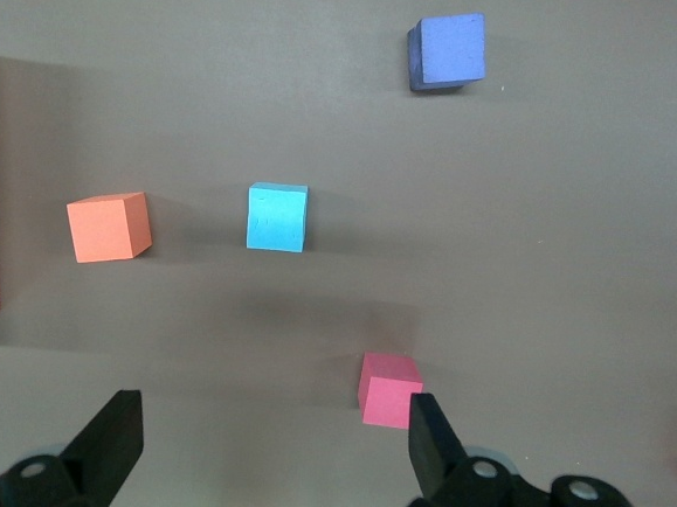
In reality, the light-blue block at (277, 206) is 2.3 in wide.
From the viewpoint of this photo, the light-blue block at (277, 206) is 17.7 in away.
